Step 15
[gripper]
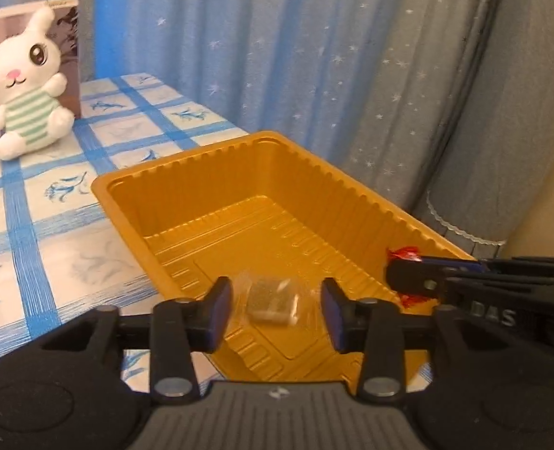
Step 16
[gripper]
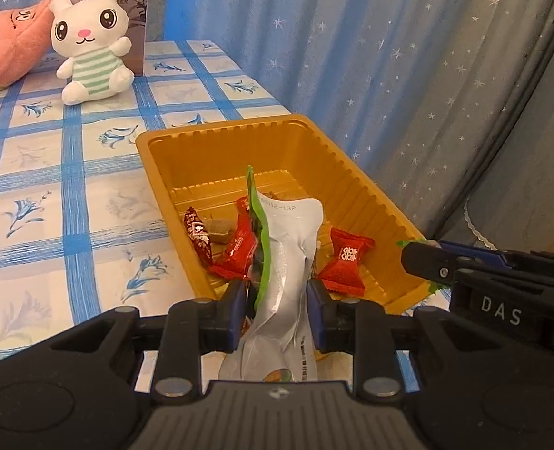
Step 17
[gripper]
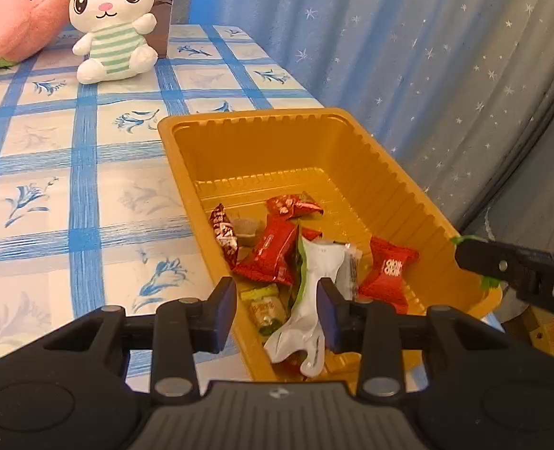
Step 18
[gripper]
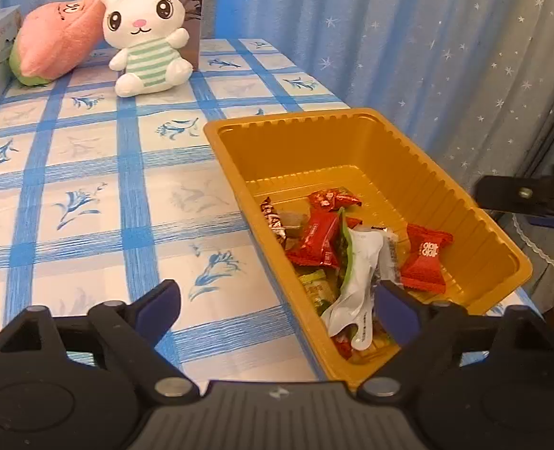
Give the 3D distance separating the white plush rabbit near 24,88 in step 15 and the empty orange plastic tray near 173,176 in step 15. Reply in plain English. The Euclidean distance from the white plush rabbit near 24,88 in step 15 to the empty orange plastic tray near 173,176 in step 15 measures 246 millimeters.
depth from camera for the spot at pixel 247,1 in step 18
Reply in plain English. The depth of the spot at pixel 247,1 in step 18 is 680 millimeters.
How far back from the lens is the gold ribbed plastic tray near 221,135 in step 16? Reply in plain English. Along the camera's viewing axis, the gold ribbed plastic tray near 221,135 in step 16 is 379 millimeters out.
